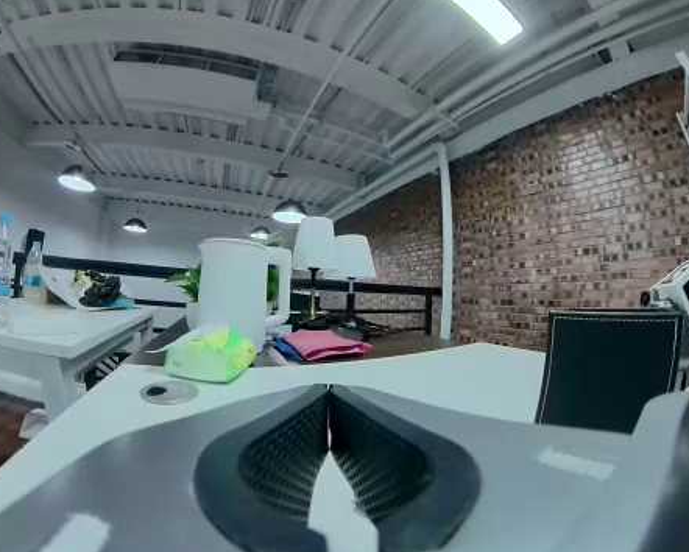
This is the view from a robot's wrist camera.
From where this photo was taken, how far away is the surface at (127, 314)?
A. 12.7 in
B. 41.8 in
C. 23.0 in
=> C
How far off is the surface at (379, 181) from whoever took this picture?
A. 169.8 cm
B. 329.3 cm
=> B
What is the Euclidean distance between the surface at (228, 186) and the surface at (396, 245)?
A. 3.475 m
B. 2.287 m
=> A
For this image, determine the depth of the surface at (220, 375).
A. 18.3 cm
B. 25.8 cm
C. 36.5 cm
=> B
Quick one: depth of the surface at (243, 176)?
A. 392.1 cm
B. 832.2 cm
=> A
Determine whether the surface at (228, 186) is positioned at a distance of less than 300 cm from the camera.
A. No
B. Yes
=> A
